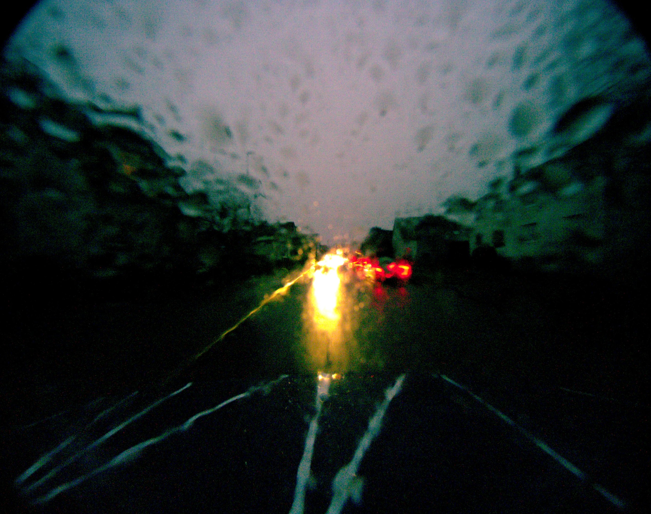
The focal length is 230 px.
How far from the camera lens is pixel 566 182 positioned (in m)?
14.6

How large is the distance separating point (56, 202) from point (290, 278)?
12.5 m

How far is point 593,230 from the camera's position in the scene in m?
12.8

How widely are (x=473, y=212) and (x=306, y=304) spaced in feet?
87.0

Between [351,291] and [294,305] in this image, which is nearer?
[294,305]

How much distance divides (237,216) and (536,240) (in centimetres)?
2136

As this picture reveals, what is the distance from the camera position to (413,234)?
38809 mm

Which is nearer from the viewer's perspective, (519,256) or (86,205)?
(86,205)

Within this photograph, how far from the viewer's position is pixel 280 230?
53340 millimetres

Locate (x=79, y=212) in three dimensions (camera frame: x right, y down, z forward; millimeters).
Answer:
(-8874, -1703, 8218)

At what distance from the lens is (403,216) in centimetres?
4643

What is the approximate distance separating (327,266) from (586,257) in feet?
69.0

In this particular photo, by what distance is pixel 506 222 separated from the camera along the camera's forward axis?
20.6 m

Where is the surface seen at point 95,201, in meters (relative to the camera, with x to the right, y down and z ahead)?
(-8.89, -2.23, 8.78)

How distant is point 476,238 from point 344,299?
2403 cm

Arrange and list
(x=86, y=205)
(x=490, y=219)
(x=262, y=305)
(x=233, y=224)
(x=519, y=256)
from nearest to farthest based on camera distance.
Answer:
(x=262, y=305) < (x=86, y=205) < (x=233, y=224) < (x=519, y=256) < (x=490, y=219)

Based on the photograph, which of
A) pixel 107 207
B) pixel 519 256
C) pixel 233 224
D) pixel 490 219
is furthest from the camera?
pixel 490 219

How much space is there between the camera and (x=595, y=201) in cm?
1262

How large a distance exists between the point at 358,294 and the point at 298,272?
45.7 feet

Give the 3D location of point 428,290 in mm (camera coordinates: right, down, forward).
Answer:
(4955, 1527, 11164)

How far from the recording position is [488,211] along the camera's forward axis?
23474 mm

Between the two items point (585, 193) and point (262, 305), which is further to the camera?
point (585, 193)

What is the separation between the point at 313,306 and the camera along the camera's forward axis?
26.0 feet
